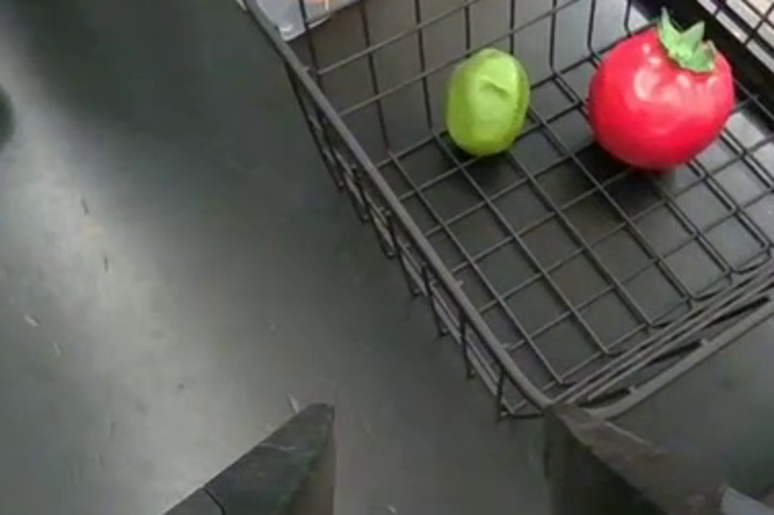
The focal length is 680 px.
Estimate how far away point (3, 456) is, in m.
0.32
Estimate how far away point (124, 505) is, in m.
0.31
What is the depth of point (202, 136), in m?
0.38
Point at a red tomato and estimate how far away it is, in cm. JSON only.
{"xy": [664, 81], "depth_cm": 31.7}
